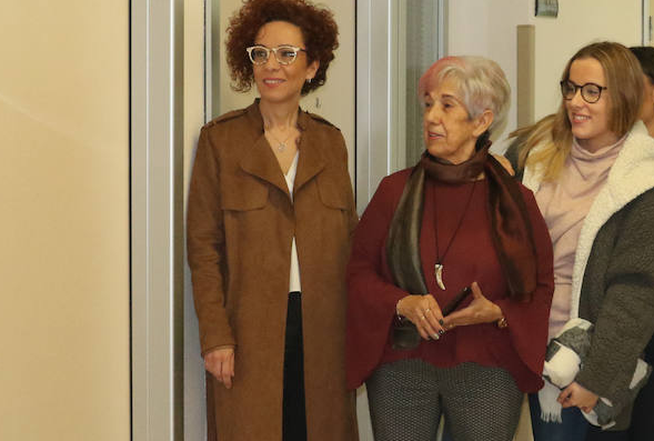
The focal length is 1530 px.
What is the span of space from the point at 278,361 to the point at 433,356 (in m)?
0.39

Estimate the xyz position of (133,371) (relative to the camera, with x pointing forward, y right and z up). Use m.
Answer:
(4.00, -0.49, -0.39)

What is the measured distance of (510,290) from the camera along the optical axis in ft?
12.2

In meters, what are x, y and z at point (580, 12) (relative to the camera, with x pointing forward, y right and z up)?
(5.97, 0.99, 0.82)

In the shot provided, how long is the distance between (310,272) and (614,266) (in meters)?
0.77

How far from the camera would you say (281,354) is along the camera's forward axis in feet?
12.6

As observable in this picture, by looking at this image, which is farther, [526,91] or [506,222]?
[526,91]

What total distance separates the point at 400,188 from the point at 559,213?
444 mm

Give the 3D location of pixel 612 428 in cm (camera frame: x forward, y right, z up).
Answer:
(397, 75, -55)

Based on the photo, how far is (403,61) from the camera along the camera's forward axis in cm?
514

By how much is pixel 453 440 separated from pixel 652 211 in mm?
775

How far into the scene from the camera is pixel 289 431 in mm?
3920

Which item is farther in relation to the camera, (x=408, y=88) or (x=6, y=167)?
(x=408, y=88)

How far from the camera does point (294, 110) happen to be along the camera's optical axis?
13.1 ft

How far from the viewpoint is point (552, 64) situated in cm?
569

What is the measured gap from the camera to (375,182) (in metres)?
5.13

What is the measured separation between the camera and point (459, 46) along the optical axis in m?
5.53

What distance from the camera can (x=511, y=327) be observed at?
373cm

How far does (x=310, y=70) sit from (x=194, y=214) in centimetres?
49

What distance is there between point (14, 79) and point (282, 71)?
647mm
